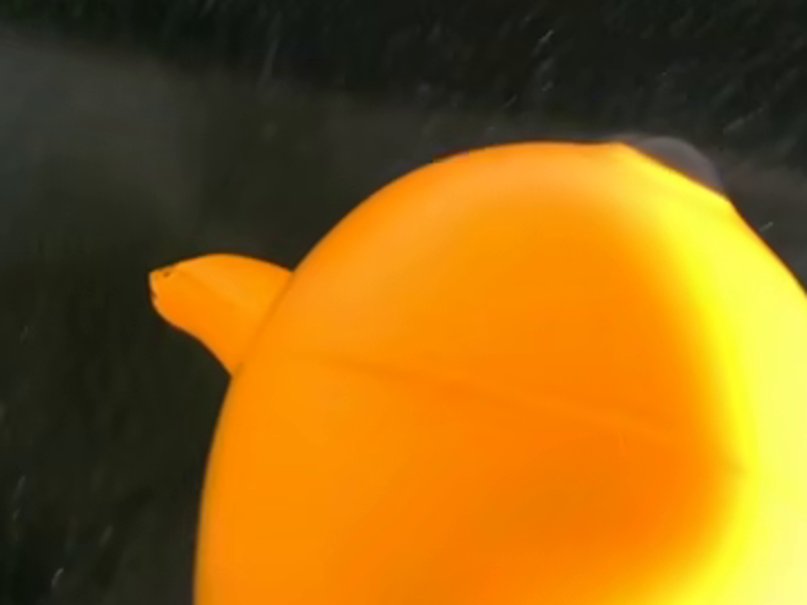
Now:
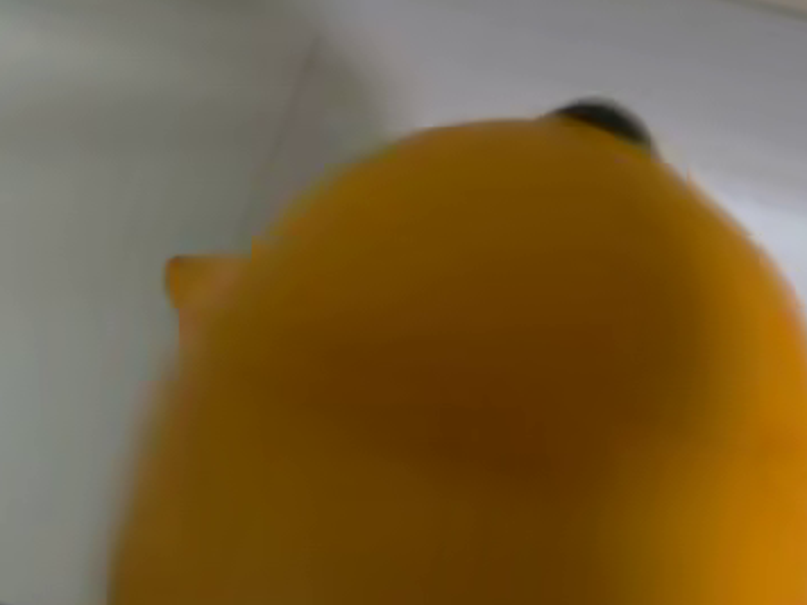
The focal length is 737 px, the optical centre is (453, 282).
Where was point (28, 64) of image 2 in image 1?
out of view
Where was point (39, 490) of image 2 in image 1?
out of view
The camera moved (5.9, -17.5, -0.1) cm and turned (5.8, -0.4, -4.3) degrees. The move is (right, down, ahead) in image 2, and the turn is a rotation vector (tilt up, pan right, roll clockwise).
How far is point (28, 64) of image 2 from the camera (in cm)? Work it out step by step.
Match in image 1: out of view, so can't triangulate
Depth ~ 18.6 cm
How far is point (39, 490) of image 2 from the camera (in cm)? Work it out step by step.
Match in image 1: out of view, so can't triangulate
Depth ~ 15.3 cm
